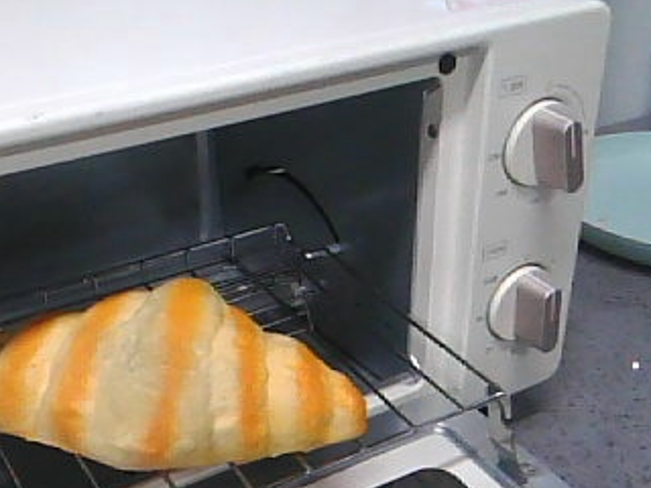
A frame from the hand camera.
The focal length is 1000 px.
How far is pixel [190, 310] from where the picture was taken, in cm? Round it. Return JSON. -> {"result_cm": 34}
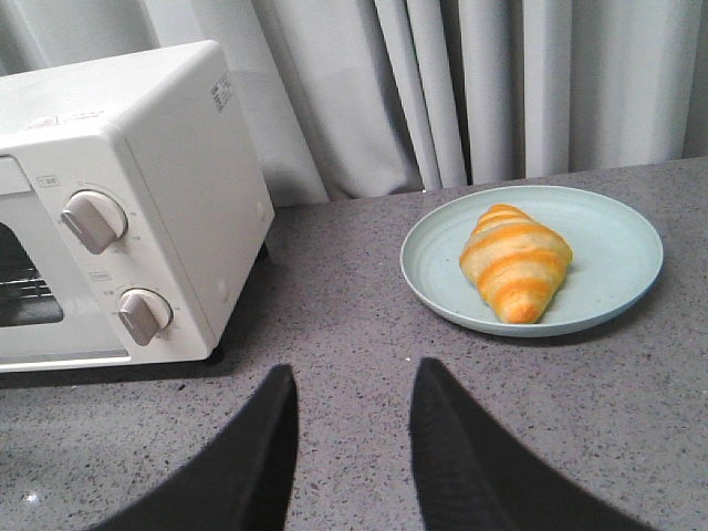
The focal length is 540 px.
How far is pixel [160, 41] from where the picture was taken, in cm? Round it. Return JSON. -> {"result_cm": 57}
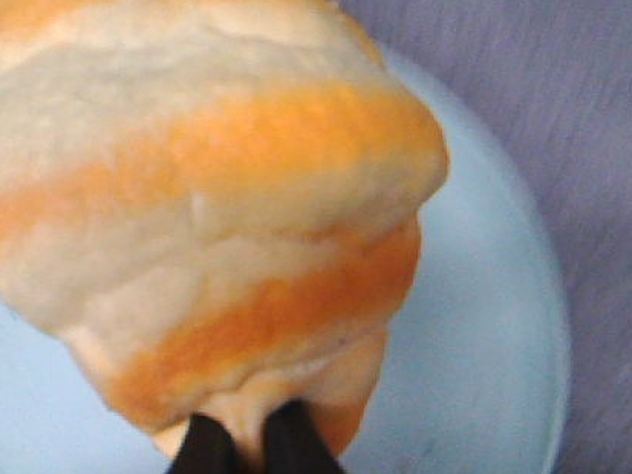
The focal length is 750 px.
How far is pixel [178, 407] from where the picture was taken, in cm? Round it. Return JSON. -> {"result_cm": 11}
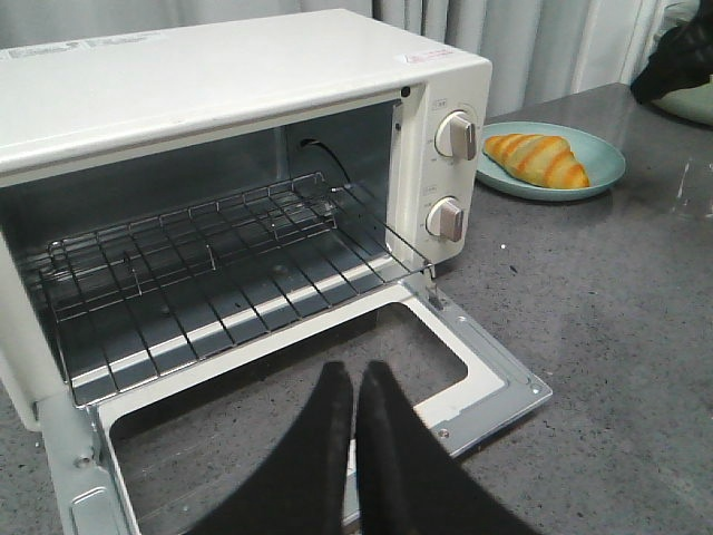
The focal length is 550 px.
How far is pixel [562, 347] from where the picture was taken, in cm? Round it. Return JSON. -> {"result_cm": 44}
